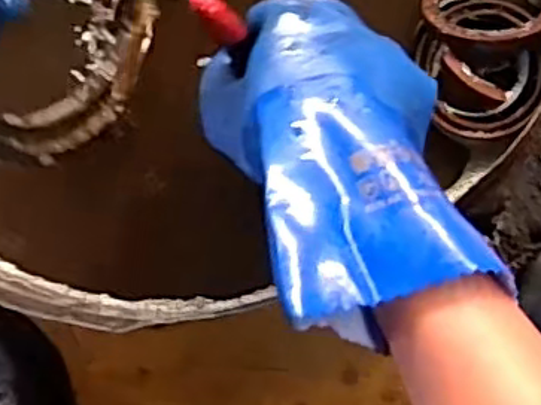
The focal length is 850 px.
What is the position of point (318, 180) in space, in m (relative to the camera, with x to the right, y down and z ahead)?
(0.021, -0.009, 0.356)

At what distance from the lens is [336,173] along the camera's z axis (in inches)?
14.07

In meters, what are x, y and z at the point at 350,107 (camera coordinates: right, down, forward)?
(0.036, -0.041, 0.372)

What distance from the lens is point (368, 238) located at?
0.346m

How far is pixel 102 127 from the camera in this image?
54.6cm

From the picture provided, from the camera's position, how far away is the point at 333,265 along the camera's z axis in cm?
33.8

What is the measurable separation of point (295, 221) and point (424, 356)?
76 mm

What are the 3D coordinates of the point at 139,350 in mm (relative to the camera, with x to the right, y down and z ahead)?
(-115, 139, 839)

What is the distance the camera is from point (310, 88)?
38.0 centimetres

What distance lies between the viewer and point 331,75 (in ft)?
1.255

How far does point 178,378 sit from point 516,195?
36.0cm

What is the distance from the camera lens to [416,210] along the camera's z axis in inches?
13.72

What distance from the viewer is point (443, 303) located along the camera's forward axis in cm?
34.5

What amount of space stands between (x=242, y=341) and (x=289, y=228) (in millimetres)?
497

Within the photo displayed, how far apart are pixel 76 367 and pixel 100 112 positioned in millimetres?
369

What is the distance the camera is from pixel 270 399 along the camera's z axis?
2.702 ft
